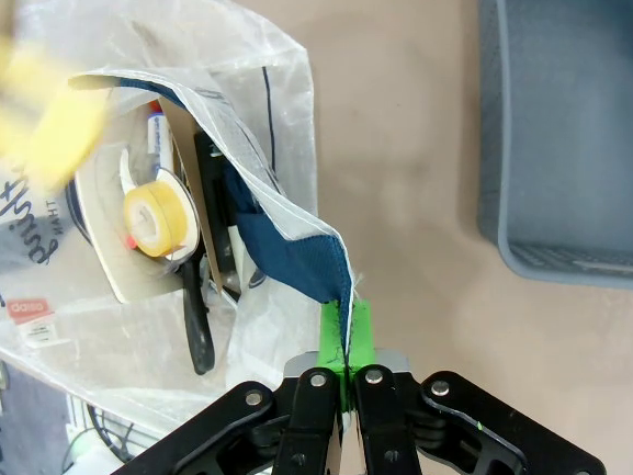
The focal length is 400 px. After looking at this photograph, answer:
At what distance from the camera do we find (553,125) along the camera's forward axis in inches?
12.57

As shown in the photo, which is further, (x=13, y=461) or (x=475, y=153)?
(x=13, y=461)

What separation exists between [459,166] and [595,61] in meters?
0.196

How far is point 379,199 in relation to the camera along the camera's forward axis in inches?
14.01

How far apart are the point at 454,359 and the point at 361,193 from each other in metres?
0.180

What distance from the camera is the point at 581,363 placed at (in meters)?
0.323

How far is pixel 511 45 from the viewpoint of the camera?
12.68 inches

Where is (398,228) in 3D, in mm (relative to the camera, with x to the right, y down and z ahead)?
(74, -8, 353)

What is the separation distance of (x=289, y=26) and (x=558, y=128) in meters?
0.285

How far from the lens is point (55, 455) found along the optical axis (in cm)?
175.8

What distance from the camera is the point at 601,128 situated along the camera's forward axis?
1.011ft

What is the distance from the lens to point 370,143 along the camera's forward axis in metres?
0.355

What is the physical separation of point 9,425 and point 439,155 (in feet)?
9.658

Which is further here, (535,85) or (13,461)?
(13,461)

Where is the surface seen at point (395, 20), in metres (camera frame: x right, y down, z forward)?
(0.078, -0.214, 0.345)

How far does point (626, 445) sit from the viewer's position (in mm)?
312

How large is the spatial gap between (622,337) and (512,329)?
0.438 feet

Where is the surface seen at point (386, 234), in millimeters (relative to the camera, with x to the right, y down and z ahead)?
(64, -3, 356)

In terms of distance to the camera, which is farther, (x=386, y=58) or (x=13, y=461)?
(x=13, y=461)

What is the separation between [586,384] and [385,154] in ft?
1.033

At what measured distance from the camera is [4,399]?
1.833m
